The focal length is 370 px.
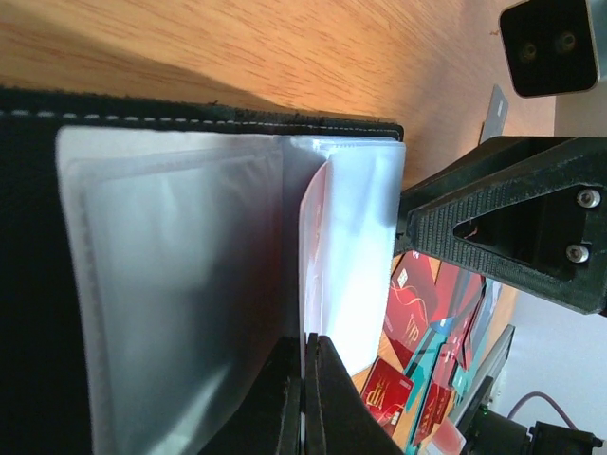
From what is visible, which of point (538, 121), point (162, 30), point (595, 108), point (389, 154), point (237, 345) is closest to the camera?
point (162, 30)

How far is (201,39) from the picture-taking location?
0.259ft

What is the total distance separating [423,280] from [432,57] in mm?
125

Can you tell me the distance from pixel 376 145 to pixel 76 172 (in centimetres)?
9.0

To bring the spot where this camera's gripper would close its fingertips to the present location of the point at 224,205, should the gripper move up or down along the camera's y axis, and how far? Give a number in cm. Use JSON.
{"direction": "up", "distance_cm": 3.8}

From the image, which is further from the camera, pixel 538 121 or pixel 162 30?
pixel 538 121

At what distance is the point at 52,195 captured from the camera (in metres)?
0.060

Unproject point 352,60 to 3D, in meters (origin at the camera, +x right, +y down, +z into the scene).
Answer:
(0.017, -0.055, 0.123)

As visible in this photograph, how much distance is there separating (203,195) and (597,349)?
83.2cm

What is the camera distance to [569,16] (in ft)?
0.467

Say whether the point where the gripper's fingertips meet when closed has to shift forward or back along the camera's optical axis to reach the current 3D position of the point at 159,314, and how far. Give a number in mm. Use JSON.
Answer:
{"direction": "back", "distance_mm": 17}

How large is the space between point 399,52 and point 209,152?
0.101 m

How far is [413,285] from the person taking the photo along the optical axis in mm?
215

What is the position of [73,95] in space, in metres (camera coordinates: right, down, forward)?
(-0.038, -0.022, 0.062)

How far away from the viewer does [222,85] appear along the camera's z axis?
8.6 cm

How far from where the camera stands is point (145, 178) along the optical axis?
0.072 meters

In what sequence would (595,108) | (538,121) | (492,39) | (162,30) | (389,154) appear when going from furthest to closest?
(538,121) → (492,39) → (595,108) → (389,154) → (162,30)

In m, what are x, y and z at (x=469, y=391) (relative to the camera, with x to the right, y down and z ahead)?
(0.217, 0.215, 0.475)

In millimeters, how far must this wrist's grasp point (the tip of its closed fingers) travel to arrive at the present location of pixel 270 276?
23

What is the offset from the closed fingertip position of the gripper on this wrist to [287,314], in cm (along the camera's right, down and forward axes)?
(-0.4, -0.7, 1.6)

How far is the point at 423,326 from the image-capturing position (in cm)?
24.7

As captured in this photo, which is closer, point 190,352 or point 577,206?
point 190,352

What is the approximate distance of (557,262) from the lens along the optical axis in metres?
0.146

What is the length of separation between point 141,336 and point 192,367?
0.017m

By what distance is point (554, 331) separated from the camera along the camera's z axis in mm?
698

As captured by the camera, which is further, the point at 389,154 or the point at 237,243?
the point at 389,154

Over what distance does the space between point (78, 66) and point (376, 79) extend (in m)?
0.102
